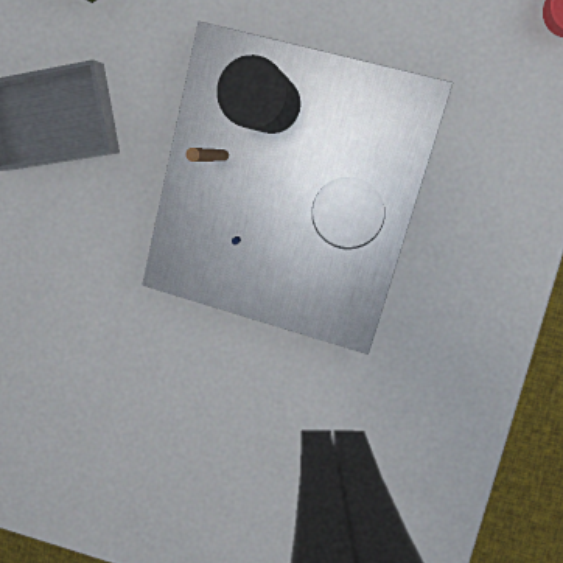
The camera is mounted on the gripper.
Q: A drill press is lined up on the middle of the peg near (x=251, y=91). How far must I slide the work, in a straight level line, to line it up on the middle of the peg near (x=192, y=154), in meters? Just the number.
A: 0.050
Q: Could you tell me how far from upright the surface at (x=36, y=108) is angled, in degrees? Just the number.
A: 90
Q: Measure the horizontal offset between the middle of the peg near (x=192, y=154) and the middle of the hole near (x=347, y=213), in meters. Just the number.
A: 0.098
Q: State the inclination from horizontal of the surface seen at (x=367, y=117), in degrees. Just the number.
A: 0
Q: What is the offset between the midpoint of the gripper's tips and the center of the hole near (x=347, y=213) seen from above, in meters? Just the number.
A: 0.014
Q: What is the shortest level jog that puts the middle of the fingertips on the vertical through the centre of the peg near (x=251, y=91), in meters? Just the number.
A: 0.106
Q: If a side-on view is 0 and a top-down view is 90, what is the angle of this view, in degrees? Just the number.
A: 74
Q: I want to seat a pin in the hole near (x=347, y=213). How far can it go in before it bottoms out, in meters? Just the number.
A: 0.010
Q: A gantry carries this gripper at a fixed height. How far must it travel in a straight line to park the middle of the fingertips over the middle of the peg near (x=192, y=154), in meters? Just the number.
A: 0.108
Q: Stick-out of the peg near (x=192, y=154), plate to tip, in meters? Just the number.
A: 0.069
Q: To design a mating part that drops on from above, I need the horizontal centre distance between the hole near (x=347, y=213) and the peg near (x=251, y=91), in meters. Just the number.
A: 0.093
